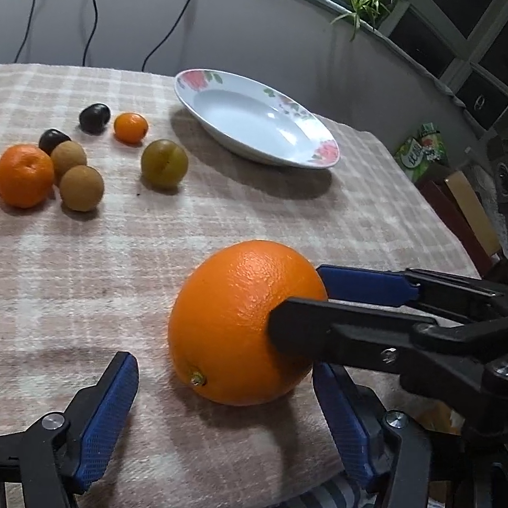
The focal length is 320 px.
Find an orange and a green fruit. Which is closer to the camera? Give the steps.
Orange: at (223, 353), depth ≈ 10.3 cm
Green fruit: at (164, 164), depth ≈ 19.9 cm
Comparison: 10.3 < 19.9
Closer to the camera: orange
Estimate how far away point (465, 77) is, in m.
1.345
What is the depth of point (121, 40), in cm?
41.2
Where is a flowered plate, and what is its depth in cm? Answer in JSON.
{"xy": [252, 119], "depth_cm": 32.3}
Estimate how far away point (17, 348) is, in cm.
11.5
